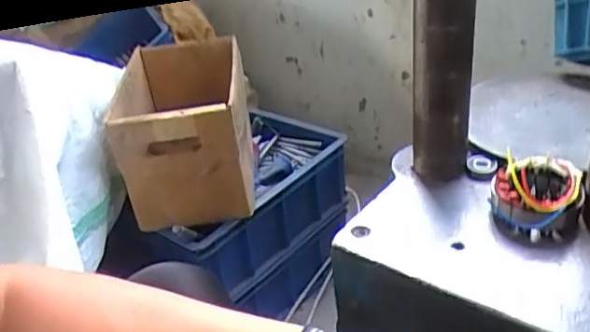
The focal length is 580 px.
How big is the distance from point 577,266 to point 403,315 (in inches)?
6.91

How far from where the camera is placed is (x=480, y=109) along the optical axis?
31.59 inches

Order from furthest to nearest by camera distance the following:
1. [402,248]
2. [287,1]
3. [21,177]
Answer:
[287,1] > [21,177] > [402,248]

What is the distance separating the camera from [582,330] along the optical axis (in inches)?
19.20

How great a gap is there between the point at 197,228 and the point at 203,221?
0.050 feet

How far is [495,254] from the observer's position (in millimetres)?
586

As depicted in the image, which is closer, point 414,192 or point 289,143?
point 414,192

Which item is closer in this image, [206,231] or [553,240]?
[553,240]

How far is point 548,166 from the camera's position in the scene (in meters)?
0.619

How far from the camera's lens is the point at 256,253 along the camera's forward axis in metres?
0.981

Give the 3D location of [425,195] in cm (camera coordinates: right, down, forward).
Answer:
(15.4, 3.5, 68.5)

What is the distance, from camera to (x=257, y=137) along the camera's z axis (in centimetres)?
123.6

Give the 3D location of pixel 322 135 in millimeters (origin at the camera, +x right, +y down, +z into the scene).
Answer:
(55, -60, 1145)

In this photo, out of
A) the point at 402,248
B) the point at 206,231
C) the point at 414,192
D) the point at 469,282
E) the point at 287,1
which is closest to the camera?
the point at 469,282

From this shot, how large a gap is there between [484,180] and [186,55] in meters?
0.652

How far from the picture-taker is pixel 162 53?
114.0 centimetres

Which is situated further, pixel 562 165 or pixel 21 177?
pixel 21 177

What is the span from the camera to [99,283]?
0.440 metres

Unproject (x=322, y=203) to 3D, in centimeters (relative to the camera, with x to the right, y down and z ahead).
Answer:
(5.5, 7.5, 115.3)

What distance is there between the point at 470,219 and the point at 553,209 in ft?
0.286

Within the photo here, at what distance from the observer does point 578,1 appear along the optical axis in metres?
0.797

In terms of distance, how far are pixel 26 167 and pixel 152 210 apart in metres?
0.197

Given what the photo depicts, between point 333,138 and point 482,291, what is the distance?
62.7cm
